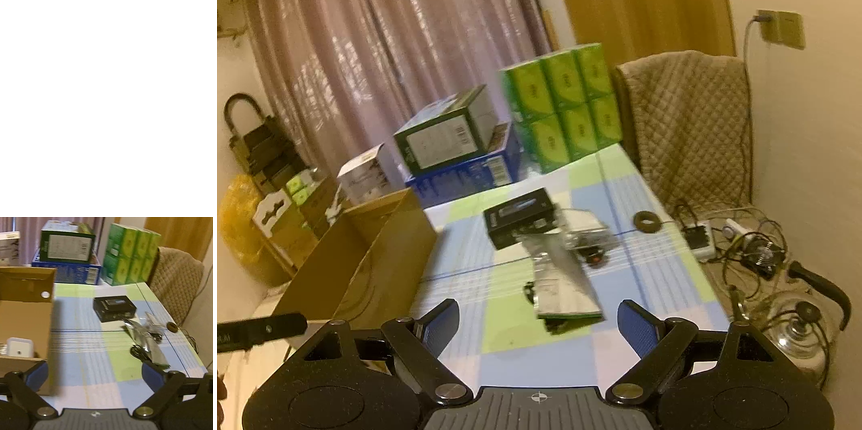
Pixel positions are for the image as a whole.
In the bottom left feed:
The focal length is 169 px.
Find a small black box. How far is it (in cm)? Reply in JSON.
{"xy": [114, 308], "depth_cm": 53.1}
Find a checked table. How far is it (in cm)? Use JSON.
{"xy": [89, 342], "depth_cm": 46.3}
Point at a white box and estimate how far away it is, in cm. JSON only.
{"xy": [3, 248], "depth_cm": 52.2}
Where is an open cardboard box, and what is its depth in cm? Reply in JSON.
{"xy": [7, 314], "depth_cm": 47.3}
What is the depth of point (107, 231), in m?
1.31
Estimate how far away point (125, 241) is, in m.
0.61
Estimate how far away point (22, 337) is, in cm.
42.4
